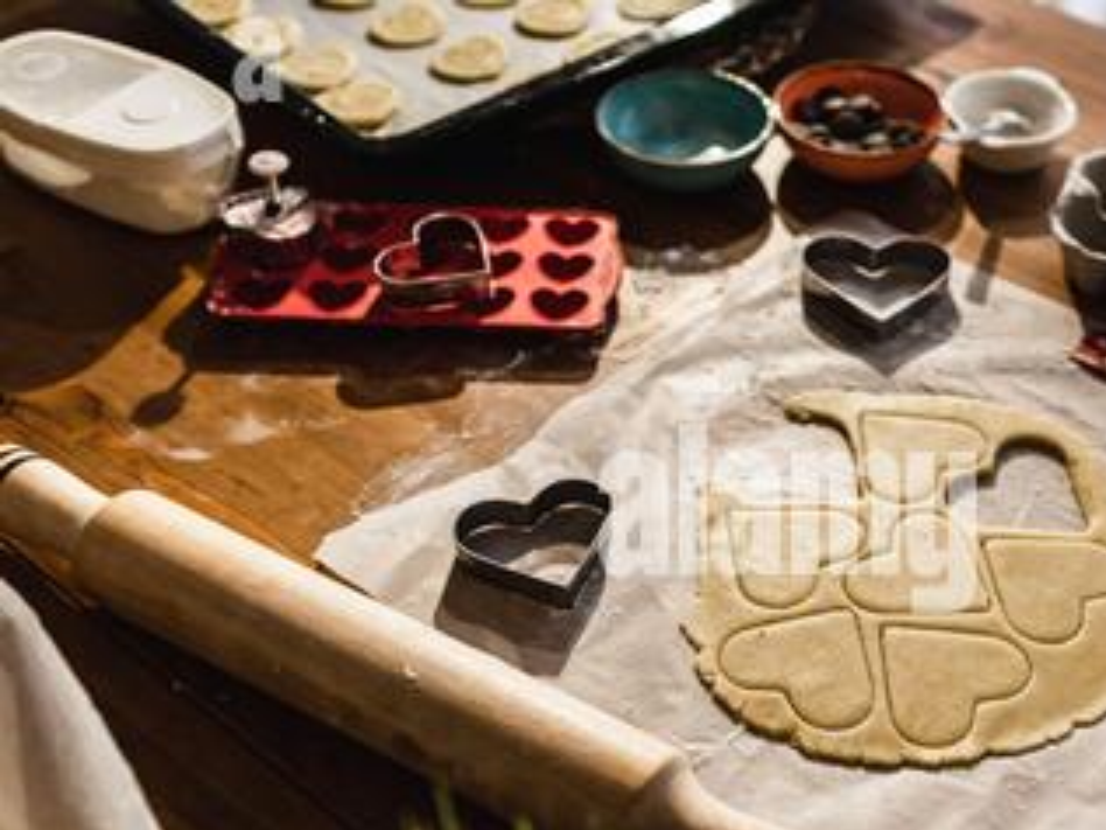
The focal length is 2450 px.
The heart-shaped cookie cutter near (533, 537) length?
About 7 cm, I think.

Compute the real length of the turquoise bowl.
10 cm or so.

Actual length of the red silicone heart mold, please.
I'd say 22 cm.

